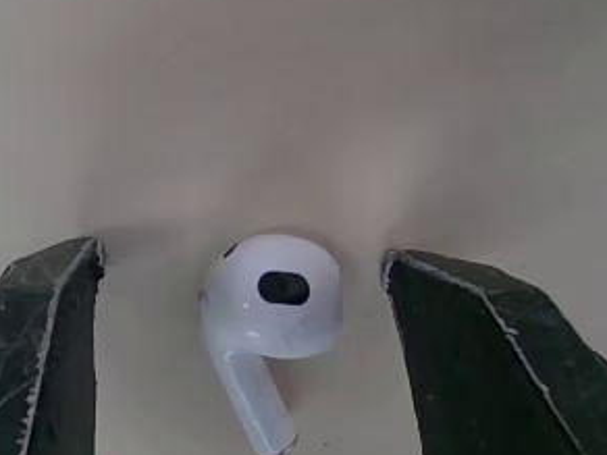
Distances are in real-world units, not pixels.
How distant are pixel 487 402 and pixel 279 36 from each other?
0.049 metres

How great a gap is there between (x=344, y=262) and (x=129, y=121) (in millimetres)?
34

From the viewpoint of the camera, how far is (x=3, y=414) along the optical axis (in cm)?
6.4

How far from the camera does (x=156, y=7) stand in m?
0.097

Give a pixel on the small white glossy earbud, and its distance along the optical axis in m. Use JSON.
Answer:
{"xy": [271, 289], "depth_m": 0.104}

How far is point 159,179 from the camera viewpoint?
104mm

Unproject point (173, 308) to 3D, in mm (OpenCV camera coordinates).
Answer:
(-18, 11, 108)

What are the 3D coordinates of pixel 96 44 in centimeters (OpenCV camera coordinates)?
(-2.6, -2.3, 9.7)

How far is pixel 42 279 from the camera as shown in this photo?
0.081 m

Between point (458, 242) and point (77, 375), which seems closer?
point (77, 375)

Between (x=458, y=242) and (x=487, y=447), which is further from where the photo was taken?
(x=458, y=242)

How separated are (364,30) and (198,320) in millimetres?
44

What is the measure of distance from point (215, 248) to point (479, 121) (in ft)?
0.124

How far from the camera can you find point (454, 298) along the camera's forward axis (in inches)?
3.46

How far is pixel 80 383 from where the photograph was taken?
0.081m

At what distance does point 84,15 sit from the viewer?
9.6 cm

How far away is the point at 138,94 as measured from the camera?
10.0 cm
